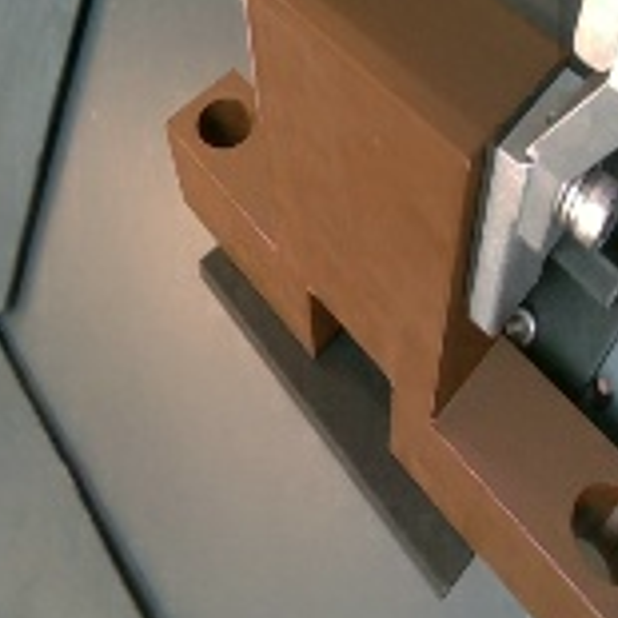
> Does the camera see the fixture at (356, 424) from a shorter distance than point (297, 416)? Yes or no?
yes
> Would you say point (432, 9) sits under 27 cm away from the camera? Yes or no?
yes
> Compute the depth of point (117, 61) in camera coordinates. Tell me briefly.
Depth: 31.0 cm.
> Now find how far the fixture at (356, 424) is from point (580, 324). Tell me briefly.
They're about 7.0 cm apart.
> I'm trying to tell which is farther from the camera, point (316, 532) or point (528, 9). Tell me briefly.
My answer is point (316, 532).
